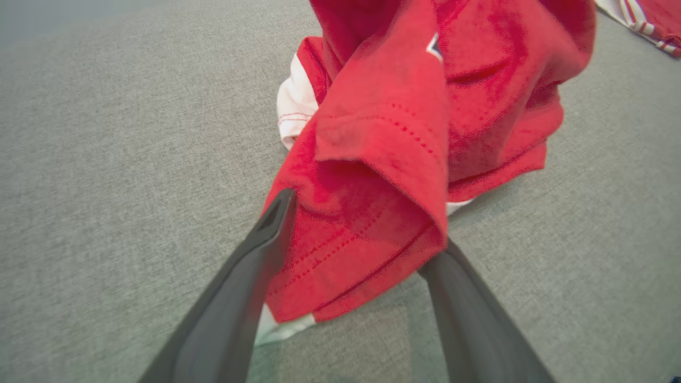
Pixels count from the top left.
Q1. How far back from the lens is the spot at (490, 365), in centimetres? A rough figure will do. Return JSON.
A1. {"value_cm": 5}

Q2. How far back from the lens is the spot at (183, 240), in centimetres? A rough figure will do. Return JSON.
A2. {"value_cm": 10}

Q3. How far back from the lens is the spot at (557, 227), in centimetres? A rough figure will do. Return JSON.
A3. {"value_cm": 12}

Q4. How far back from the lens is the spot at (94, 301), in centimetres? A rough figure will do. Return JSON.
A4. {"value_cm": 9}

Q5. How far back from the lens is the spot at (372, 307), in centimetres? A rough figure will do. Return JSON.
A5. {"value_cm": 10}

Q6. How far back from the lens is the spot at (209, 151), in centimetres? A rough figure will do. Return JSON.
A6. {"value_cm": 12}

